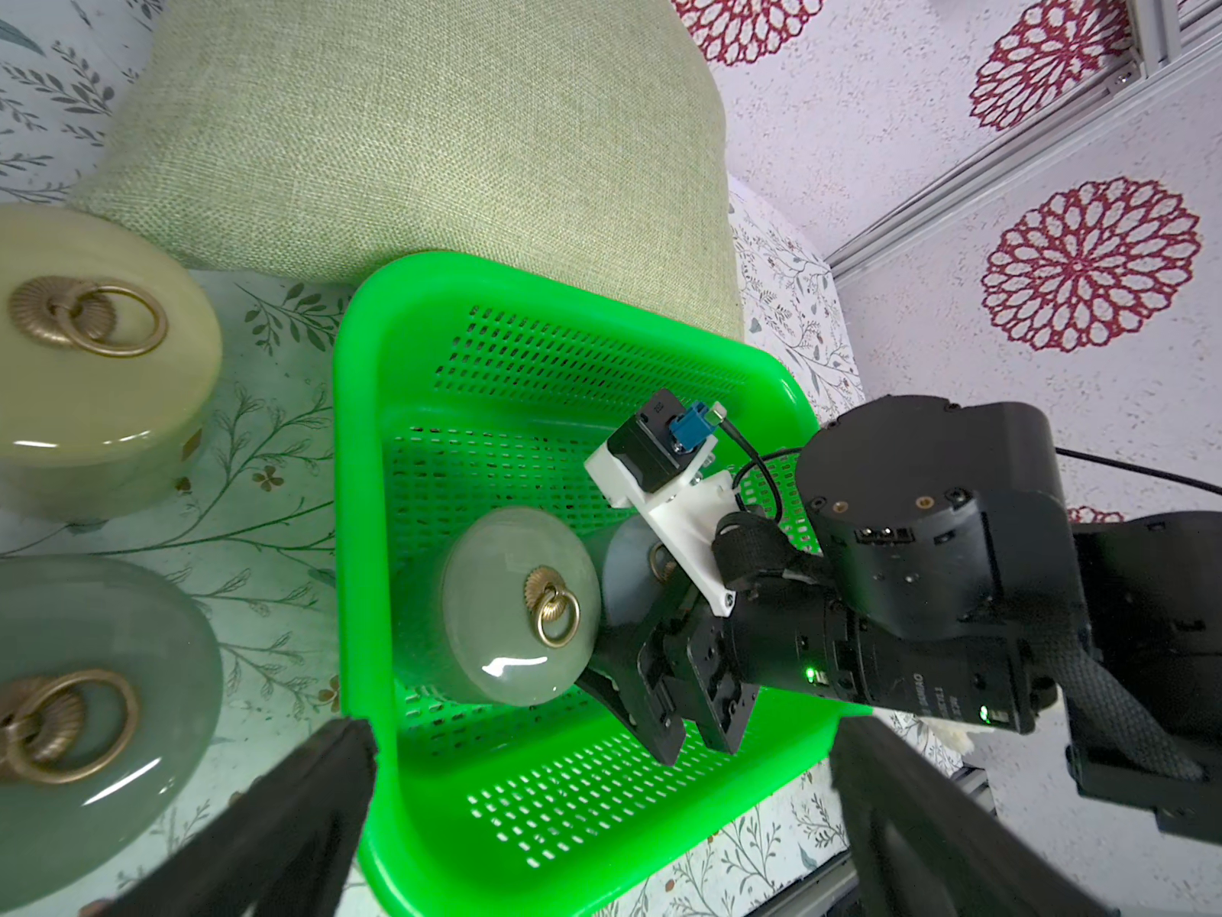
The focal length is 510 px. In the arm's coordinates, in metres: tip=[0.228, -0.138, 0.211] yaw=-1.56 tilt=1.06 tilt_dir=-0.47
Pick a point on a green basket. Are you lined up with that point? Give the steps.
Green basket: at (527, 813)
Spot straight below the gripper: (338, 715)
Offset right in the image ~ 0.077 m
Offset up in the image ~ -0.039 m
Image right, in the arm's axes = (cos(yaw), sin(yaw)) = (cos(-1.56), sin(-1.56)) = (0.011, -1.000)
Image up, in the arm's axes = (-sin(yaw), cos(yaw)) = (1.000, 0.011)
Move = offset right * image right + offset up * image up = 0.077 * (0.011, -1.000) + (-0.039) * (1.000, 0.011) = (-0.038, -0.077) m
Goal = tip + move = (0.228, -0.138) + (-0.038, -0.077) = (0.190, -0.215) m
Length of the move = sqrt((-0.038)**2 + (-0.077)**2) = 0.086 m
Lined up (within 0.02 m)? 0.086 >= 0.02, so no
